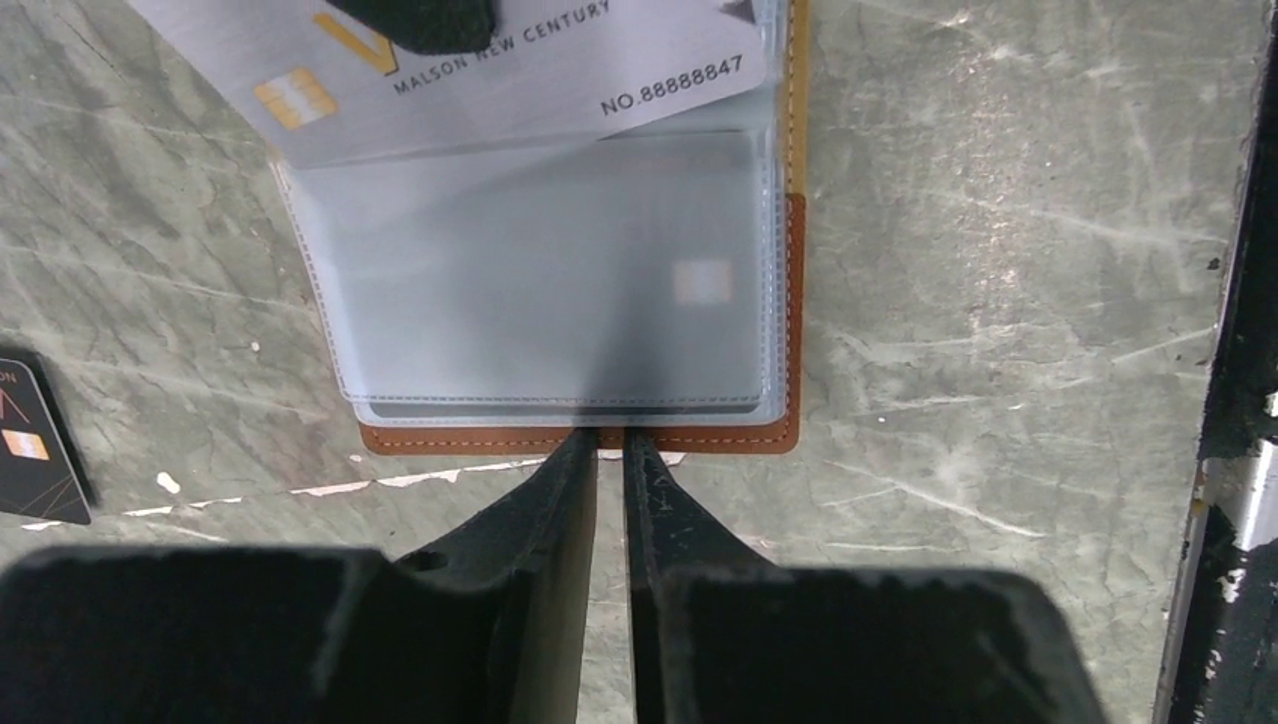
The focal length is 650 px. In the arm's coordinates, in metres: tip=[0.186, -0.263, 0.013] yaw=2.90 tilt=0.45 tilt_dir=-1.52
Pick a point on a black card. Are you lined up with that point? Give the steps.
Black card: pixel (41, 493)
Where the gripper would land: (614, 430)
Gap right in the image ~ -0.166 m
Gap up in the image ~ -0.034 m
Image right, in the arm's axes = (cos(yaw), sin(yaw)) = (cos(2.90), sin(2.90)) = (-0.971, 0.239)
Image up, in the arm's axes = (-sin(yaw), cos(yaw)) = (-0.239, -0.971)
Move = gap right * image right + gap up * image up = -0.166 * (-0.971, 0.239) + (-0.034) * (-0.239, -0.971) = (0.169, -0.007) m
Target = tip + move = (0.186, -0.263) + (0.169, -0.007) = (0.355, -0.270) m
Distance to move = sqrt(0.169**2 + (-0.007)**2) = 0.169 m
Lined up (within 0.02 m)? 0.169 >= 0.02, so no
